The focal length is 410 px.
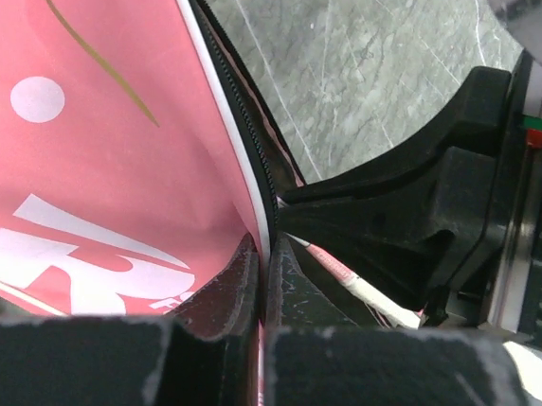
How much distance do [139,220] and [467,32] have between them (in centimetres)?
34.8

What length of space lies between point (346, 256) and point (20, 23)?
19.3cm

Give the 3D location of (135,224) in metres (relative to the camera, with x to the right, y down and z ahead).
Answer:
(-0.072, 0.012, 0.221)

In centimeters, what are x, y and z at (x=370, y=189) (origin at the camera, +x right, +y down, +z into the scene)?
(3.7, -0.5, 15.3)

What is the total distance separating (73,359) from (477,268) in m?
0.106

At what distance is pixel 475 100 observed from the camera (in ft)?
0.349

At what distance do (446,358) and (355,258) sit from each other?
14.3cm

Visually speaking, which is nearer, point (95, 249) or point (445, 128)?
point (445, 128)

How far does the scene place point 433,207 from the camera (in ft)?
0.328

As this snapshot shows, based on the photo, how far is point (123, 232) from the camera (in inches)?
8.78

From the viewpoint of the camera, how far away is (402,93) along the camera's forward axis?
0.357 metres

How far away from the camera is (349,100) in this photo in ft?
1.100

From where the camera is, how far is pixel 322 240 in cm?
18.1

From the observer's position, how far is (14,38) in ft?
0.673

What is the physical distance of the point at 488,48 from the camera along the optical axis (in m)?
0.394

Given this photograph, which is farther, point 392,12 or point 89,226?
point 392,12

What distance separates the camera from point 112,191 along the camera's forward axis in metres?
0.222

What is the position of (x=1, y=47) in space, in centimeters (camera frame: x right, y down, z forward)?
(-13.5, -7.8, 20.7)

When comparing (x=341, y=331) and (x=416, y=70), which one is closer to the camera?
(x=341, y=331)

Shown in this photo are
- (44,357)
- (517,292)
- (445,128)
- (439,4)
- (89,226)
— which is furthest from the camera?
(439,4)

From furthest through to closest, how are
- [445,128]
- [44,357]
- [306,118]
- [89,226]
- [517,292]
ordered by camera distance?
1. [306,118]
2. [89,226]
3. [445,128]
4. [517,292]
5. [44,357]

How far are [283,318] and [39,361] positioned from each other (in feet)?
0.167

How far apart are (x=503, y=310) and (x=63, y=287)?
0.226 meters
